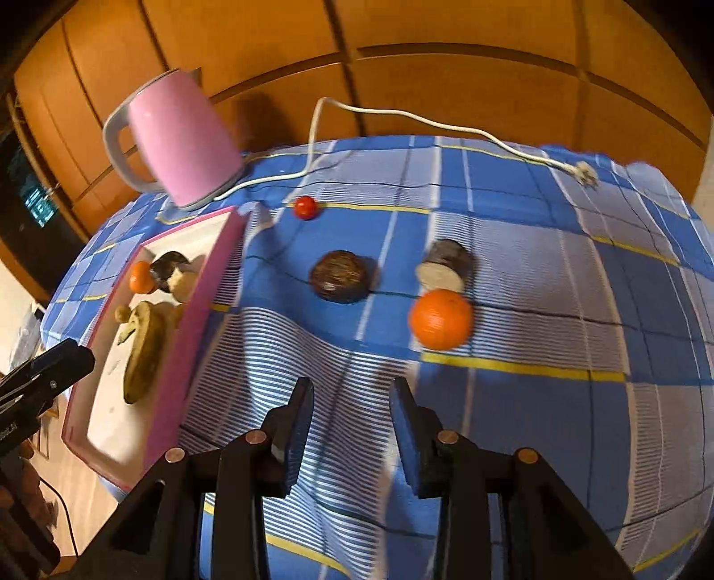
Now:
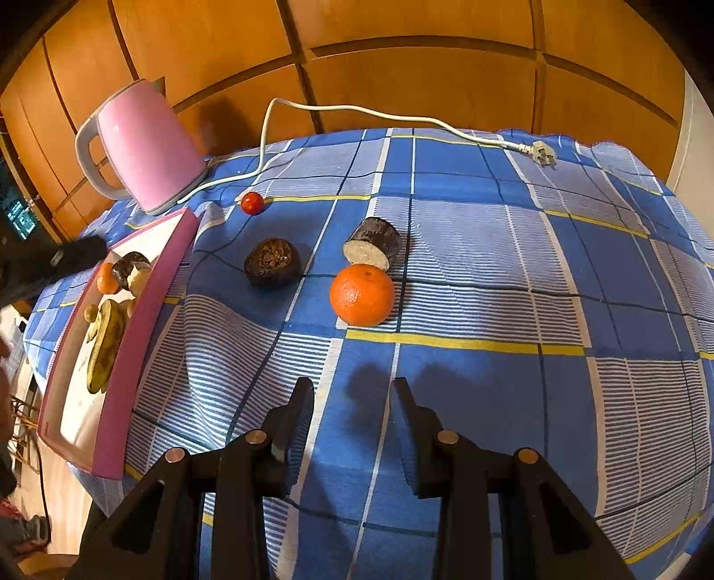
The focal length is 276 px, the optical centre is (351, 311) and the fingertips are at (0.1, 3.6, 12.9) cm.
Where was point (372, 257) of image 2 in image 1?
[448, 280]
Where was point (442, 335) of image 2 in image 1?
[510, 360]
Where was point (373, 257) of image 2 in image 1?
[449, 280]
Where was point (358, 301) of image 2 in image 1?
[443, 327]
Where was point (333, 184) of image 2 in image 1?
[388, 193]
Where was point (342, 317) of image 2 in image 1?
[423, 340]
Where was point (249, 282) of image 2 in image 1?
[315, 296]
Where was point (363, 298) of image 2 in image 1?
[447, 324]
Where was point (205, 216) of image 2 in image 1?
[252, 217]
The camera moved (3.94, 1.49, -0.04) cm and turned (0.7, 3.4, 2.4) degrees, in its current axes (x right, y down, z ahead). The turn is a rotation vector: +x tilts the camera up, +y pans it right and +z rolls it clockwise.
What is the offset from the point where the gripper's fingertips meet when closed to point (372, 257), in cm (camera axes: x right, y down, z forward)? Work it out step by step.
Match in image 1: (448, 280)
Lens distortion: small
Without the rotation = (448, 280) rotated by (-0.7, -3.4, -2.4) degrees = (429, 280)
Parallax in x = 429 - 372 = 57 px
Pixels from centre = 429 - 351 = 78 px
Depth = (focal length · move right - pixels from centre · move ahead) / parallax = (276 · 3.94 - 78 · (-0.04)) / 57 = (1087.44 - (-3.12)) / 57 = 1090.56 / 57 = 19.1 cm
Right of the camera ≈ 1.5 cm
Down from the camera ≈ -3.9 cm
From the fingertips = (right, down, depth) - fingertips = (1.5, -3.9, 19.1) - (0.1, 3.6, 12.9) = (1.4, -7.5, 6.2) cm
Between the fingers? no
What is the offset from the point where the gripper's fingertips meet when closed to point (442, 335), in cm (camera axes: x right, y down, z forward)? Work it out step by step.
Match in image 1: (510, 360)
Lens distortion: too large to triangulate
Depth ≈ 16.2 cm
Right of the camera ≈ 5.6 cm
Down from the camera ≈ 1.4 cm
From the fingertips = (right, down, depth) - fingertips = (5.6, 1.4, 16.2) - (0.1, 3.6, 12.9) = (5.5, -2.2, 3.3) cm
Between the fingers? no
